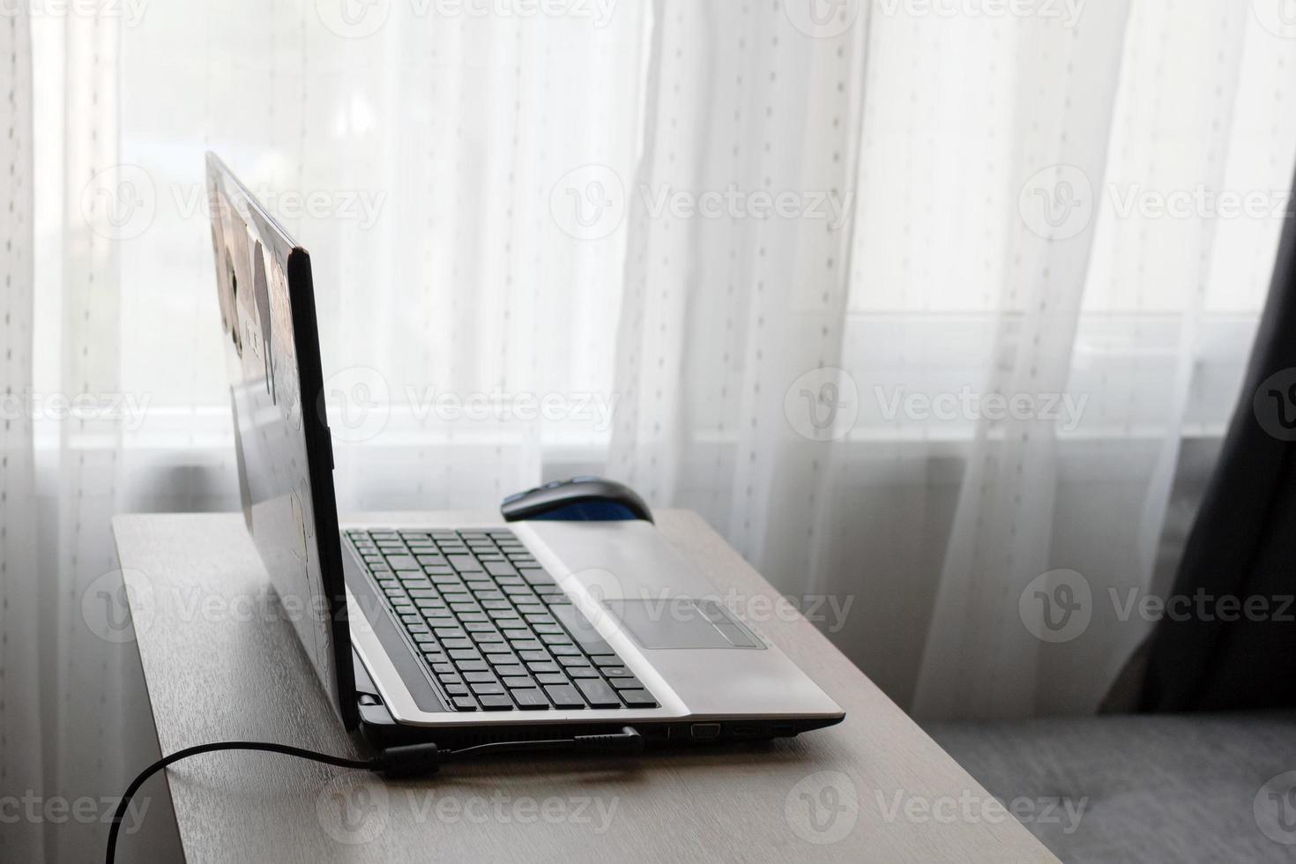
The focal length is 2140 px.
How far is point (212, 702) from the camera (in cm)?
106.8
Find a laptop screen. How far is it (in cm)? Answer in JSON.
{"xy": [281, 425], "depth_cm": 103.6}
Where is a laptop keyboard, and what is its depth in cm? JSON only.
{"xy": [494, 621], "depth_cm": 114.0}
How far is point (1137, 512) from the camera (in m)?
1.854
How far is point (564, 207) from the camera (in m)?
1.641
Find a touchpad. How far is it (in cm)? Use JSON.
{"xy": [681, 623], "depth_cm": 115.7}
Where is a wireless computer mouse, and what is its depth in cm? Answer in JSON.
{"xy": [577, 502], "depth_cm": 134.6}
